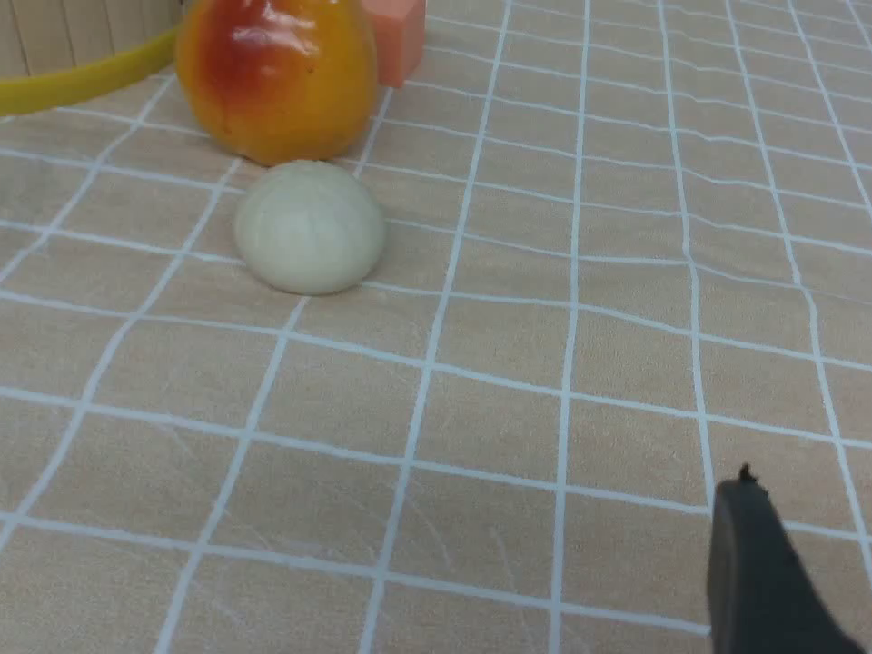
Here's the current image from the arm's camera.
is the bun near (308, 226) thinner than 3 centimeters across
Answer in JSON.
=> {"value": false}
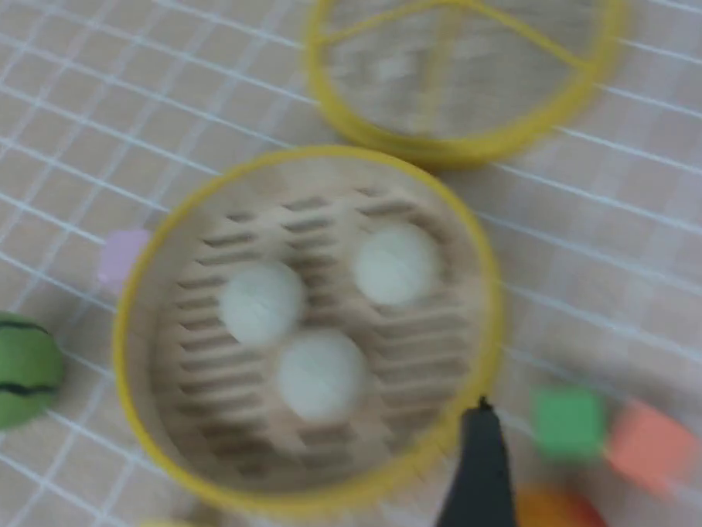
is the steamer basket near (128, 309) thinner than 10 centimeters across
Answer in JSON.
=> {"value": false}
